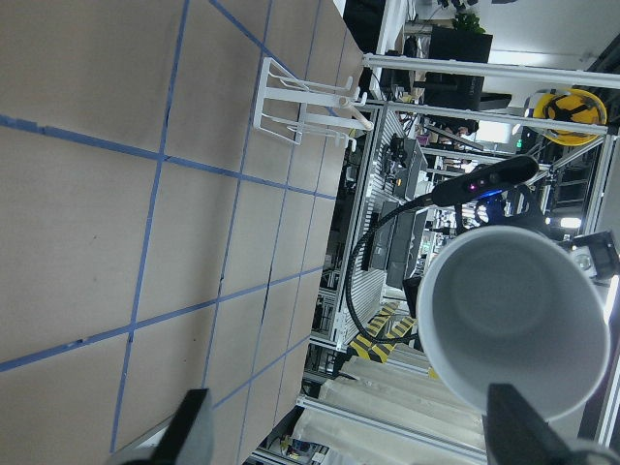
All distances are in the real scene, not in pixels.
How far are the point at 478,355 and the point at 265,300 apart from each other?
884 mm

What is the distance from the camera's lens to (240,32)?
743mm

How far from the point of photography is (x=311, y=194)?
125.7 cm

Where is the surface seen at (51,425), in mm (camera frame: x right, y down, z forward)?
(-305, 224, 523)

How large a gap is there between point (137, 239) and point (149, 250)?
36mm

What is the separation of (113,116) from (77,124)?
53mm

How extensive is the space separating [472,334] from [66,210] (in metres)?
0.430

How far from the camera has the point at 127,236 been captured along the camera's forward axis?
0.583 meters

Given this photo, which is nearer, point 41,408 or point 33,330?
point 33,330

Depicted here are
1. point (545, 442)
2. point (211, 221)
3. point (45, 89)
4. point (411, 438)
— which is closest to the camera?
point (545, 442)

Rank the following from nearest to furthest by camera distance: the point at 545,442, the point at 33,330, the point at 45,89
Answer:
the point at 545,442 → the point at 45,89 → the point at 33,330

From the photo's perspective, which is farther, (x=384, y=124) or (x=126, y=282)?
(x=384, y=124)

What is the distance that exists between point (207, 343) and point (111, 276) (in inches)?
12.85

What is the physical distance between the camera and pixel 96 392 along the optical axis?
586 mm

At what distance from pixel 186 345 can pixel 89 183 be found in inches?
14.66

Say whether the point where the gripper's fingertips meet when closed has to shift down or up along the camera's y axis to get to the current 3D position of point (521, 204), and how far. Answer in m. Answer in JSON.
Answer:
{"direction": "up", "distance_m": 0.081}

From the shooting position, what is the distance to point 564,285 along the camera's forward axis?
0.753 ft

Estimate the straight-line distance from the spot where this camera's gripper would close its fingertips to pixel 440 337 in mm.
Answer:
87

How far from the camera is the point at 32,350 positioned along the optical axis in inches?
18.76

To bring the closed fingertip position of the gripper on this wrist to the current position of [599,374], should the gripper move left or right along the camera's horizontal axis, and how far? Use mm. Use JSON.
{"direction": "right", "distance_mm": 114}

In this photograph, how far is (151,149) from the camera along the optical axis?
592 millimetres

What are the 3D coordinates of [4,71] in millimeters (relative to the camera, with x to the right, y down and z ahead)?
(-269, -143, 390)

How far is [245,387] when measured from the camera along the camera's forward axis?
107.3cm

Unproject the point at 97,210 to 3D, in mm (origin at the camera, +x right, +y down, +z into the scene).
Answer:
(-252, -28, 525)

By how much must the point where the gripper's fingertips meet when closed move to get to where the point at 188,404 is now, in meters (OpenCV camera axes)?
(-0.049, -0.007, -0.028)

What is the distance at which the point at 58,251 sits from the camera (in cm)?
48.4

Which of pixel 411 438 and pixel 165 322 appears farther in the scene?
pixel 411 438
